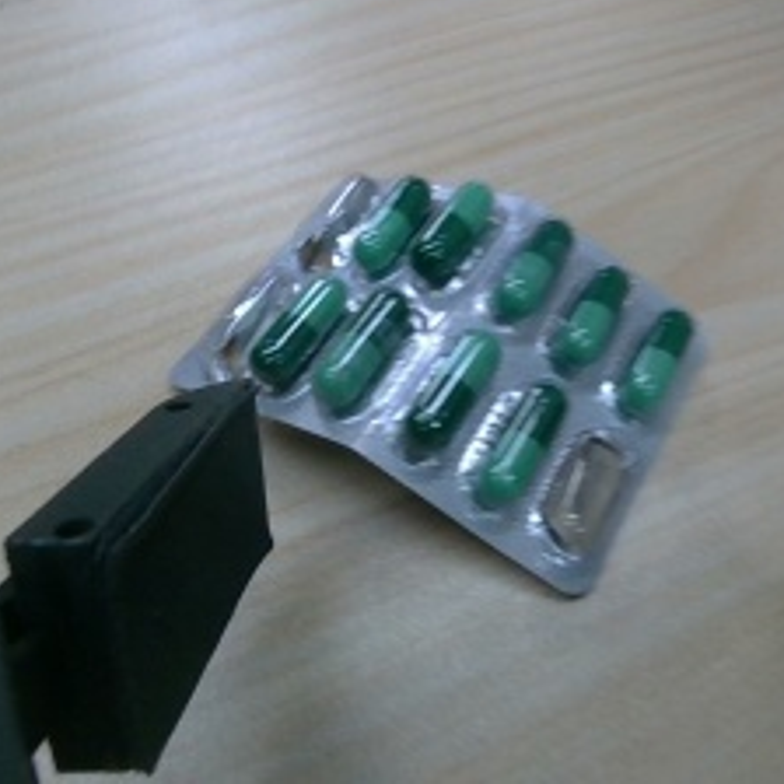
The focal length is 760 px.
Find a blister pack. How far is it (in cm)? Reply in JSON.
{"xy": [446, 337], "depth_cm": 12.0}
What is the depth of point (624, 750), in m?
0.10
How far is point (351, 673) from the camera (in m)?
0.11
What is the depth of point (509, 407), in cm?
11.6
